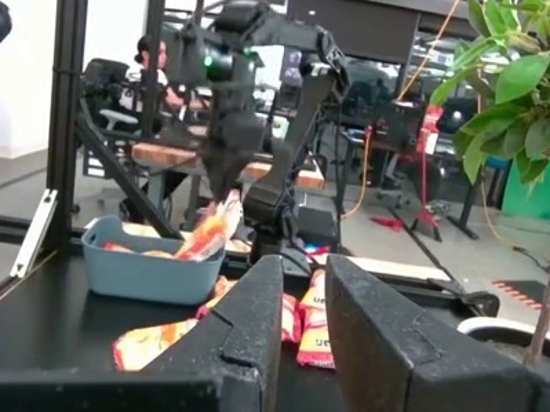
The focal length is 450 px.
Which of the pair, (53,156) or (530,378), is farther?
(53,156)

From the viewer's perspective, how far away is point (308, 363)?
56.7 cm

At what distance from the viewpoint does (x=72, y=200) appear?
73.4 centimetres

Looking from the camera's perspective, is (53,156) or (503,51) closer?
(503,51)

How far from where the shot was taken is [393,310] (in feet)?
0.250

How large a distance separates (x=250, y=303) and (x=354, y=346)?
0.070ft

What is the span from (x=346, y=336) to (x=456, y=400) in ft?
0.129

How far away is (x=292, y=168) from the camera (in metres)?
0.763

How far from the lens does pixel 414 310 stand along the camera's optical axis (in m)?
0.076

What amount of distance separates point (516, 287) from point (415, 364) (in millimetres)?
3887

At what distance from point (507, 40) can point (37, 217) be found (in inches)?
25.76

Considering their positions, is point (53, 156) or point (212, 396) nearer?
point (212, 396)

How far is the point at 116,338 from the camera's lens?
0.540 m

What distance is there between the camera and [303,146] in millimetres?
771

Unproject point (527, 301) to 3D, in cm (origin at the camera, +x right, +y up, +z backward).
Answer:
(178.2, -67.2, -321.1)

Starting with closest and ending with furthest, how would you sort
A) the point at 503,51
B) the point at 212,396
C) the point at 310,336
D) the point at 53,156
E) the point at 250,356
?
the point at 212,396 → the point at 250,356 → the point at 503,51 → the point at 310,336 → the point at 53,156

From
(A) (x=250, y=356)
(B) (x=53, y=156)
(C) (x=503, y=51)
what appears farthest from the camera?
(B) (x=53, y=156)

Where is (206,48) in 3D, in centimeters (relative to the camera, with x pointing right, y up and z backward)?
(-8.2, 18.6, -53.2)

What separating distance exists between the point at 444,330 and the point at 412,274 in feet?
2.882

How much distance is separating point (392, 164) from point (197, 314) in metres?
4.426

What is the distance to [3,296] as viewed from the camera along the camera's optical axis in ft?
1.898

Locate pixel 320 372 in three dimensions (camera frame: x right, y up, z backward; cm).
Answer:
(5.5, -20.3, -55.4)

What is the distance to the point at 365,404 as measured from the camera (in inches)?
3.10
